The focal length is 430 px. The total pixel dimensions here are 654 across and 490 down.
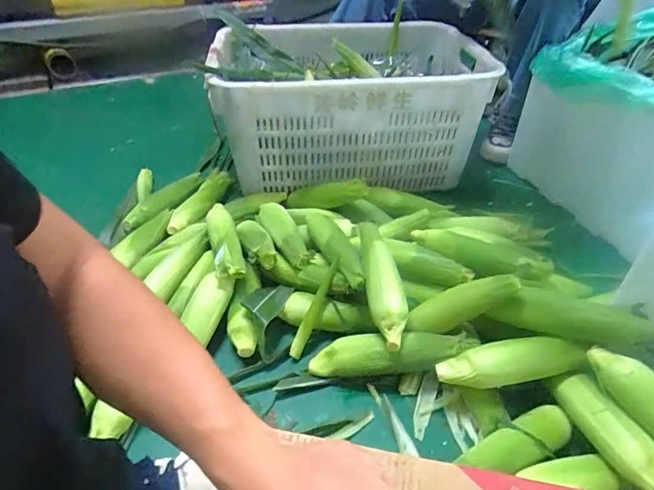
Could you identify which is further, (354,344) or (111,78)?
(111,78)

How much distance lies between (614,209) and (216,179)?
105.2 cm

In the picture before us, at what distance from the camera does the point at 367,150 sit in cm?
97.6

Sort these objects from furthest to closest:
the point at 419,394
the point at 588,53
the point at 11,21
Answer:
the point at 11,21 > the point at 588,53 > the point at 419,394

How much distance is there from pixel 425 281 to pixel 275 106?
0.44 m

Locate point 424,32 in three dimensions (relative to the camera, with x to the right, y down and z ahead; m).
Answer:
(0.254, -0.556, 1.132)

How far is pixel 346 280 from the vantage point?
27.42 inches

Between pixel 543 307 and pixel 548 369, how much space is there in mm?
83

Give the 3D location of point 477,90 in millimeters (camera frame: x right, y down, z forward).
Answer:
(296, -304, 854)

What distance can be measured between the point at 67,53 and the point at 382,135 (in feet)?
4.17

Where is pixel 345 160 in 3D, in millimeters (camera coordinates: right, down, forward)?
(42, -189, 973)

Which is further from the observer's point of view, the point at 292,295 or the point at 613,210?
the point at 613,210

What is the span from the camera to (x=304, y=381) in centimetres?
66.6

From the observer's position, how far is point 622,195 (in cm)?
113.4

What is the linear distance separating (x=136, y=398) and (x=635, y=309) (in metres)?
0.58

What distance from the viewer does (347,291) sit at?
70.4 cm

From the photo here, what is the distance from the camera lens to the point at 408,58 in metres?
0.85

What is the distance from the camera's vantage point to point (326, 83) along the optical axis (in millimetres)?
847

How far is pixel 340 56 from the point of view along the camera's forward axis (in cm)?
106.0

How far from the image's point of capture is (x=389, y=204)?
963mm

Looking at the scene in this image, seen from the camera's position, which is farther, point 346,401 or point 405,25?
point 405,25

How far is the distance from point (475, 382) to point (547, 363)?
0.10m

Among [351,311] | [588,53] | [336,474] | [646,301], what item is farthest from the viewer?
[588,53]
